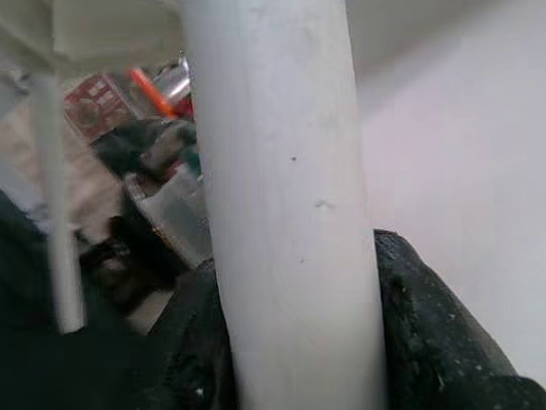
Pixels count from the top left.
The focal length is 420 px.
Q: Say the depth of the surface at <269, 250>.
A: 63 millimetres
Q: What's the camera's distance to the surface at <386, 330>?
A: 68 millimetres
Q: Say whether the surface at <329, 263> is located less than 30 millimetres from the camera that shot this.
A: no
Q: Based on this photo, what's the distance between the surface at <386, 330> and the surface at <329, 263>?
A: 16 millimetres
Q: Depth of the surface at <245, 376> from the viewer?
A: 67 millimetres
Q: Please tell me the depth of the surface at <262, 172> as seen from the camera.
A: 62 millimetres
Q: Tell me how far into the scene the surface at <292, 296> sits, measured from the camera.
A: 63 millimetres
